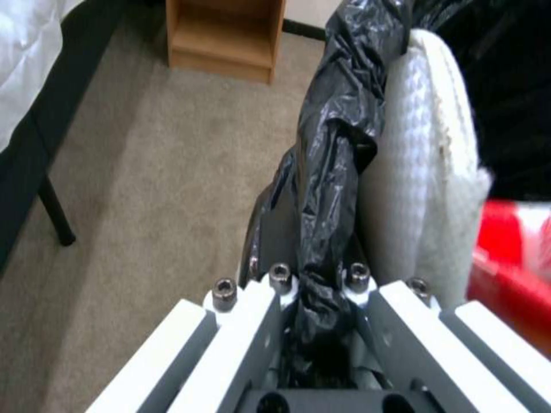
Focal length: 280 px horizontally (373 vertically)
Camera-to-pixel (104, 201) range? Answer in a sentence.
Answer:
The camera sees pixel (104, 201) at a depth of 68.5 cm.
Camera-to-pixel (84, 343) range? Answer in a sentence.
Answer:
The camera sees pixel (84, 343) at a depth of 52.7 cm.
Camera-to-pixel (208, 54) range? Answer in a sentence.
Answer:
The camera sees pixel (208, 54) at a depth of 101.4 cm.
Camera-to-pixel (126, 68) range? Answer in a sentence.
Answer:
The camera sees pixel (126, 68) at a depth of 95.3 cm.
